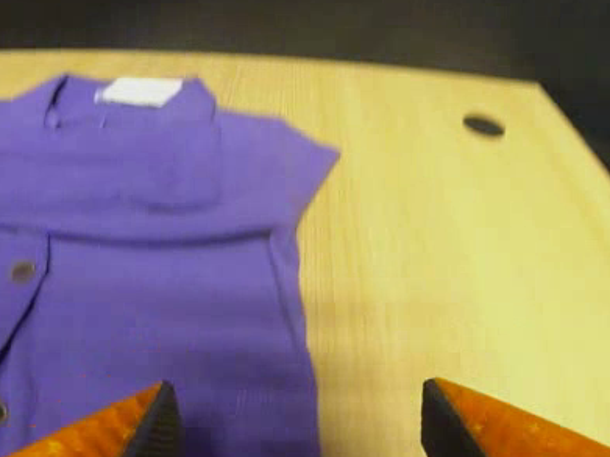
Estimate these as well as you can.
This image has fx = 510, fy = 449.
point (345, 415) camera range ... 26.4 cm
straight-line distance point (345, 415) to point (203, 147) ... 31.1 cm
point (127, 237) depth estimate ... 33.6 cm
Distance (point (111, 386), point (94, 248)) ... 12.1 cm
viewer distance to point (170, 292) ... 30.8 cm
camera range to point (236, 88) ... 57.0 cm
